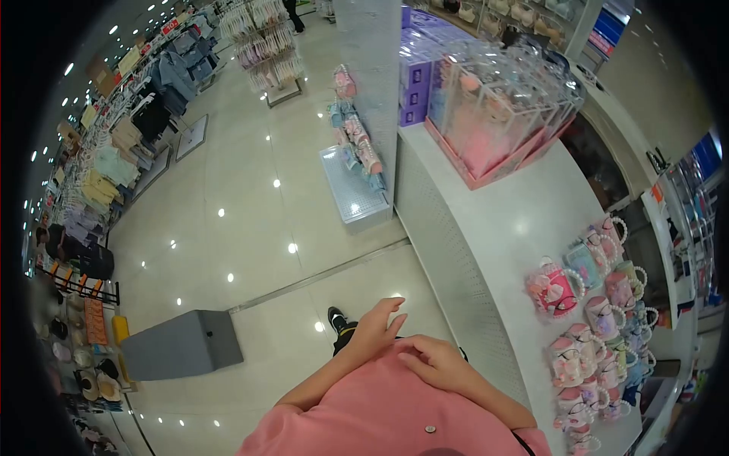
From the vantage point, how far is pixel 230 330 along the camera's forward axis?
4.604ft

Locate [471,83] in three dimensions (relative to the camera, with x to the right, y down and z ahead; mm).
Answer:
(215, -370, 412)

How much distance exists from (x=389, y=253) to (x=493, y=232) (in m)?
0.903

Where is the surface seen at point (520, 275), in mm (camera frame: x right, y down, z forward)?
(416, 95, 583)

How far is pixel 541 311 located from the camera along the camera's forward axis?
0.522 meters

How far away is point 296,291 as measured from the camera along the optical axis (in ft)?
4.933

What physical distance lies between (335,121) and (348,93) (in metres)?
0.210

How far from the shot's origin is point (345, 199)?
4.670 ft

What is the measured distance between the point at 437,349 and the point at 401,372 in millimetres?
68

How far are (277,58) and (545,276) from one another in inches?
101.54

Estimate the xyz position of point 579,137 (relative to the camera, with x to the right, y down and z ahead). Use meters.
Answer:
(2.063, -1.087, 1.503)

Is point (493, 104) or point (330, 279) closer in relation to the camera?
point (493, 104)

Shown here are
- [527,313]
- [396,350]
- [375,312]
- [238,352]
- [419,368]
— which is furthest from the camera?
[238,352]

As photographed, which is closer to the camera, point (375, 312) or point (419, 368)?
point (419, 368)

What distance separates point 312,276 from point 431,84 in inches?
53.10

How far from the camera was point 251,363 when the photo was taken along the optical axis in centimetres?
149.7

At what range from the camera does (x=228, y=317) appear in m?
1.439

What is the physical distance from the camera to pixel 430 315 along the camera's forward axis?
135.7 centimetres

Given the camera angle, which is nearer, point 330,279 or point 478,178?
point 478,178

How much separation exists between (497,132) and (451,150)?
21.9 cm

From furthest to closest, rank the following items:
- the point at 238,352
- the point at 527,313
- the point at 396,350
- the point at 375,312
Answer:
the point at 238,352 → the point at 527,313 → the point at 375,312 → the point at 396,350

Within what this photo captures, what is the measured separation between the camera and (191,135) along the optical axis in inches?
94.05

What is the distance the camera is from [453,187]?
657mm
